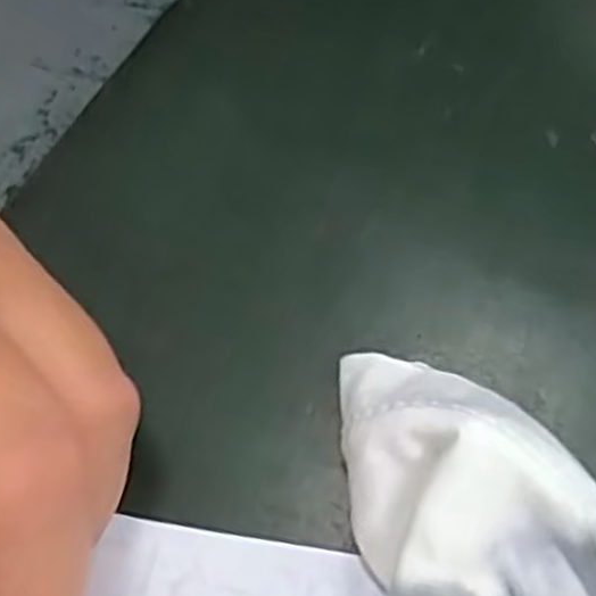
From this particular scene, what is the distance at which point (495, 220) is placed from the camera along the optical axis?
0.537 feet

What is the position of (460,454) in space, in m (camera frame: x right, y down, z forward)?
(0.023, 0.022, 0.126)

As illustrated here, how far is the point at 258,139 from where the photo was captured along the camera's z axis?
178 millimetres

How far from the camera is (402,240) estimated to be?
0.165 m

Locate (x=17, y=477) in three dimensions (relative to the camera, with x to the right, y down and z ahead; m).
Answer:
(-0.031, 0.020, 0.106)

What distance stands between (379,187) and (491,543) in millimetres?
75

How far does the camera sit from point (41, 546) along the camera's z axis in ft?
0.361

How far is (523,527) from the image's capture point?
12.6 centimetres

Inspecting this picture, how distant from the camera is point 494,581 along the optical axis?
126 mm

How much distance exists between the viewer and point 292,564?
0.460 ft

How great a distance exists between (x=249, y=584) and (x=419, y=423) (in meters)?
0.037

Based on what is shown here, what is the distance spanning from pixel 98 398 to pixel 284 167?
6.8cm

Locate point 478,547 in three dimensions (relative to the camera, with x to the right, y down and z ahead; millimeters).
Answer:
(26, 36, 126)

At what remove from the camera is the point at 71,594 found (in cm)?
11.8

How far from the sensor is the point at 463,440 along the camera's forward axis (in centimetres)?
12.6

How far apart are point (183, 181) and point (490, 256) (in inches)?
2.46
